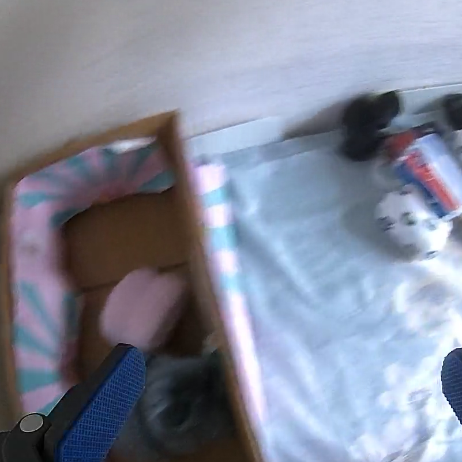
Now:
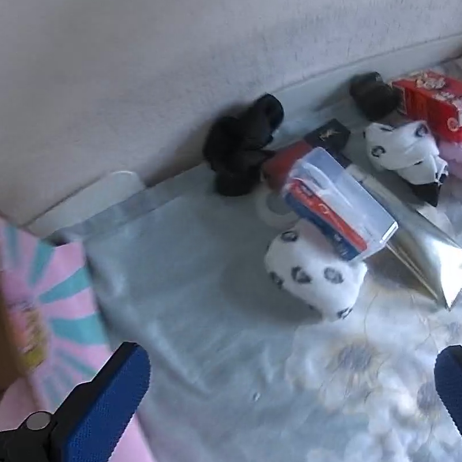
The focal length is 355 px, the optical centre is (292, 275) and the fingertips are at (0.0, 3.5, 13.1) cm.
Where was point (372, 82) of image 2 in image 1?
[461, 101]
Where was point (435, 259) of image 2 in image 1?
out of view
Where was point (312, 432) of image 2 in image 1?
[395, 348]
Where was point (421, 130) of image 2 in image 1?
out of view
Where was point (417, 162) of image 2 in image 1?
out of view
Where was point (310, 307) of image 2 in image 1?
[408, 246]
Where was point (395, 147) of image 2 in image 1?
out of view
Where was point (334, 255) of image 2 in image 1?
[431, 211]
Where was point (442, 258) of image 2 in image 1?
out of view
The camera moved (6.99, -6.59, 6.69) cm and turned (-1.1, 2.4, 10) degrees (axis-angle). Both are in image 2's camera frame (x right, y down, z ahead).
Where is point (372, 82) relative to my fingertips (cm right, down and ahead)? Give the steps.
Same point in image 1: (461, 101)
Lens distortion: too large to triangulate
Depth by eye ≈ 27.5 cm
Right of the camera ≈ 7.0 cm
Down from the camera ≈ -17.1 cm
Offset = (right, down, depth) - fingertips = (7.0, -17.1, 27.5) - (0.0, 3.5, 13.1) = (7.0, -20.6, 14.4) cm
Between the fingers? no
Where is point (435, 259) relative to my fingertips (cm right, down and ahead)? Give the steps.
Same point in image 1: out of view, so can't triangulate
Depth by eye ≈ 23.8 cm
Right of the camera ≈ 10.1 cm
Down from the camera ≈ -1.1 cm
Offset = (right, down, depth) - fingertips = (10.1, -1.1, 23.8) - (0.0, 3.5, 13.1) = (10.1, -4.6, 10.7) cm
Between the fingers? no
